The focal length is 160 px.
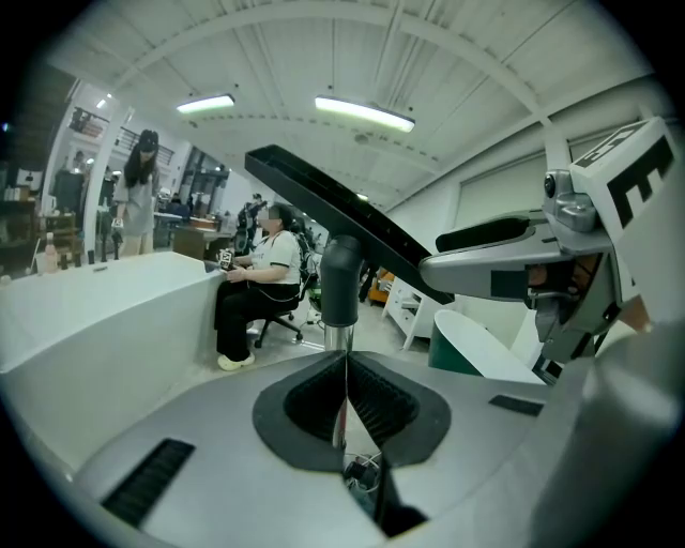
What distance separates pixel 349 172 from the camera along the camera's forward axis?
4028 millimetres

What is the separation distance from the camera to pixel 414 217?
350.5 centimetres

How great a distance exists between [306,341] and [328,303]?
1.538m

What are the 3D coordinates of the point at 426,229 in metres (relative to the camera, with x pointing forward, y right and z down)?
(2.889, 1.573, -0.799)

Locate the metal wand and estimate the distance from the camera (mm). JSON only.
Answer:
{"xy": [338, 337], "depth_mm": 156}

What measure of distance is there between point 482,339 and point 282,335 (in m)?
1.814

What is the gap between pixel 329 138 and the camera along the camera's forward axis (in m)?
2.569

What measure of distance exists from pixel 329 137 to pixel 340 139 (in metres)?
0.232

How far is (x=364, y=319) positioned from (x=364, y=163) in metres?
3.347

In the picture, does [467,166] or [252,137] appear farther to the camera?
[252,137]

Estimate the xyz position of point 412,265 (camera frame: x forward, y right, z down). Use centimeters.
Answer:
(15.7, 6.9, -0.5)

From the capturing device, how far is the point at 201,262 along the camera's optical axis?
112.2 centimetres

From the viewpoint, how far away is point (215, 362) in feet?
2.854

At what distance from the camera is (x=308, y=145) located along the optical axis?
2.978 meters

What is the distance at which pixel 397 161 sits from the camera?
2828 millimetres

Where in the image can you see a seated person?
[261,282]

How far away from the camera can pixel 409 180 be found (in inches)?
137.89

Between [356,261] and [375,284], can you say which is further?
[375,284]
